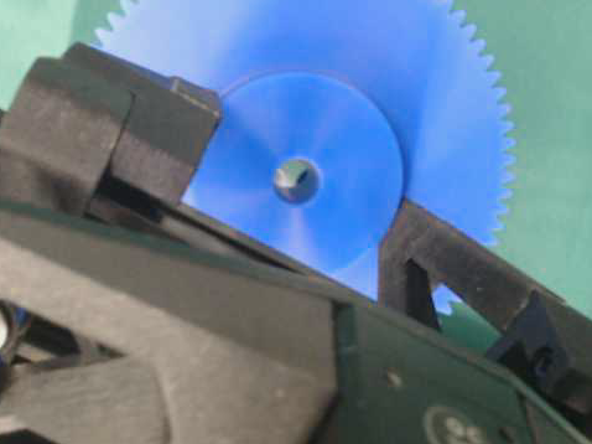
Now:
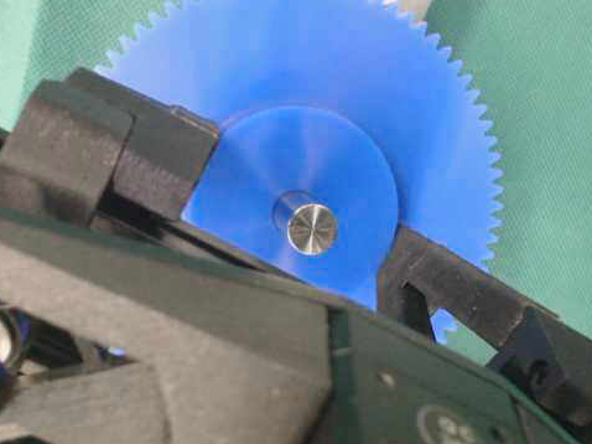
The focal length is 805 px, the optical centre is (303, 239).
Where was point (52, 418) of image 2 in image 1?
moved
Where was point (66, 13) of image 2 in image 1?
out of view
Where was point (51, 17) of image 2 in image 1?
out of view
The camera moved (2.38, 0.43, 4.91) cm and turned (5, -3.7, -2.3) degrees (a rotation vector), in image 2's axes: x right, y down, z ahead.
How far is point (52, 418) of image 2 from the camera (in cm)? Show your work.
Match in image 1: it moved, so can't triangulate
Depth ≈ 9.5 cm
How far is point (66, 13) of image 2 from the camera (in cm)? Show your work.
Match in image 1: out of view, so can't triangulate
Depth ≈ 24.8 cm
